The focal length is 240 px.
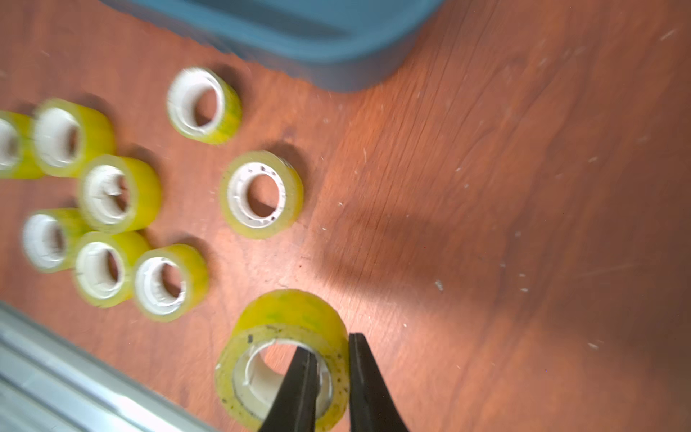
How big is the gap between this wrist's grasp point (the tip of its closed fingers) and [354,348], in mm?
15

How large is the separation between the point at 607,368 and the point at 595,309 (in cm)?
3.3

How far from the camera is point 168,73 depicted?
15.9 cm

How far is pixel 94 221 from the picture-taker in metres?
0.157

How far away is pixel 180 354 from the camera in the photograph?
0.175 meters

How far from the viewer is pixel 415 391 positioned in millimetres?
154

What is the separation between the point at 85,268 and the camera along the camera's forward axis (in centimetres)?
16.5

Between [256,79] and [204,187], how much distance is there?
73mm

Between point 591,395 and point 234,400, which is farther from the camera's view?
point 591,395

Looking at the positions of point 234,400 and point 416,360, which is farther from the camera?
point 416,360

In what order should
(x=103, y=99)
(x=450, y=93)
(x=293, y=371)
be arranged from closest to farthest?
(x=293, y=371)
(x=450, y=93)
(x=103, y=99)

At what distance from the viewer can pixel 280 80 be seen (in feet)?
0.490

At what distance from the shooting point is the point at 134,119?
0.544ft

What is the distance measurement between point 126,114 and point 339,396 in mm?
208

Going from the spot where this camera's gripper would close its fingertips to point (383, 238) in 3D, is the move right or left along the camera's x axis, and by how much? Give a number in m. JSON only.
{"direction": "right", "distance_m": 0.028}

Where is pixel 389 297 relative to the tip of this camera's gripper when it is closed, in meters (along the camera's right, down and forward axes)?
(0.032, -0.002, 0.056)

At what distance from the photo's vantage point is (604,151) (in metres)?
0.130

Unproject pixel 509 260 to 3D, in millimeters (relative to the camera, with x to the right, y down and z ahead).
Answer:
(100, 25, 141)

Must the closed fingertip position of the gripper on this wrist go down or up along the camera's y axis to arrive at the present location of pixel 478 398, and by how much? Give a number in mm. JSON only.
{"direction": "down", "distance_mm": 55}

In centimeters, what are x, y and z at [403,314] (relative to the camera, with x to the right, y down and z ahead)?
(4.1, 5.8, 15.1)

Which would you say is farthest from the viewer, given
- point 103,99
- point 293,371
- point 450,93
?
point 103,99

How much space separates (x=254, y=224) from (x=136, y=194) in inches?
3.17

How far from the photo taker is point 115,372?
18.5 centimetres

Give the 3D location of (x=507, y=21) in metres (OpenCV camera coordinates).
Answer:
(0.092, -0.096, 0.130)

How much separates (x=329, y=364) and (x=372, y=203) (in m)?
0.089

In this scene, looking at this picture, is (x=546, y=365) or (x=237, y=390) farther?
(x=546, y=365)

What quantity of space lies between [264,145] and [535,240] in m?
0.169
